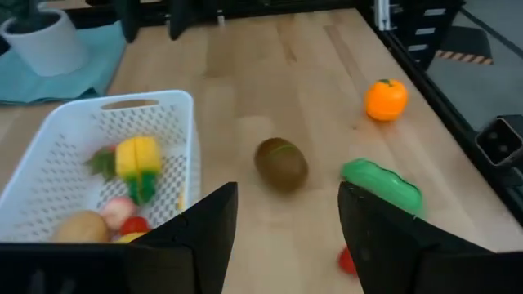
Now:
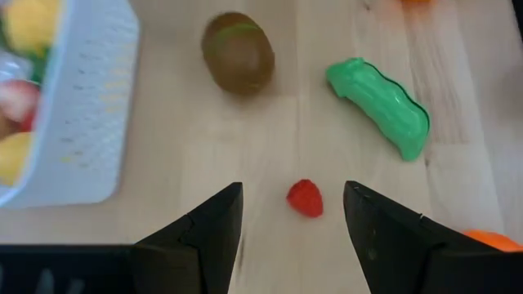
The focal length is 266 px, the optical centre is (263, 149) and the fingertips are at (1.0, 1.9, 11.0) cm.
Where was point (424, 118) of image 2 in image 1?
[417, 192]
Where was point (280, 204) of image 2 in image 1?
[332, 269]
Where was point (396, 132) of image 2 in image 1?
[401, 203]
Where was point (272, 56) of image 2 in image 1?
[306, 163]
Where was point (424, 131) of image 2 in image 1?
[419, 201]
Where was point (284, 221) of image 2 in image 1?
[337, 282]
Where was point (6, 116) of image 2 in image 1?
[109, 225]
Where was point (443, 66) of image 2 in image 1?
[415, 159]
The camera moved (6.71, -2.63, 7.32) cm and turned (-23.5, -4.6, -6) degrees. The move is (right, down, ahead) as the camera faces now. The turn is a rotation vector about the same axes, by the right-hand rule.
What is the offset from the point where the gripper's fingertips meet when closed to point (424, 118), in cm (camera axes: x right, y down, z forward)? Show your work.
Match in image 1: (417, 192)
Lens distortion: small
With the camera's turn undone = (417, 192) rotated by (23.5, 4.6, 6) degrees = (448, 99)
Parallax in x = 448 - 424 = 24 px
Pixels from centre = 448 - 263 = 185 px
Depth = (focal length * move right - pixels from centre * move ahead) / parallax = (266 * 6.71 - 185 * 7.32) / 24 = (1784.86 - 1354.2) / 24 = 430.66 / 24 = 17.9 cm
Right of the camera = (x - centre x) * depth / focal length = (424 - 263) * 17.9 / 266 = 10.8 cm
Down from the camera = (y - centre y) * depth / focal length = (118 - 149) * 17.9 / 266 = -2.1 cm
Offset = (right, down, depth) - fingertips = (10.8, -2.1, 17.9) - (1.0, 1.9, 11.0) = (9.8, -4.0, 6.9) cm
Between the fingers? no
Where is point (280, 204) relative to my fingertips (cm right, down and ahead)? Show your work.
Match in image 1: (332, 269)
Lens distortion: small
With the camera's turn undone = (332, 269) rotated by (23.5, 4.6, 6) degrees = (341, 161)
Parallax in x = 341 - 280 = 61 px
Pixels from centre = 341 - 263 = 78 px
Depth = (focal length * move right - pixels from centre * move ahead) / parallax = (266 * 6.71 - 78 * 7.32) / 61 = (1784.86 - 570.96) / 61 = 1213.9 / 61 = 19.9 cm
Right of the camera = (x - centre x) * depth / focal length = (280 - 263) * 19.9 / 266 = 1.3 cm
Down from the camera = (y - centre y) * depth / focal length = (204 - 149) * 19.9 / 266 = 4.1 cm
Offset = (right, down, depth) - fingertips = (1.3, 4.1, 19.9) - (1.0, 1.9, 11.0) = (0.3, 2.2, 8.9) cm
Between the fingers? no
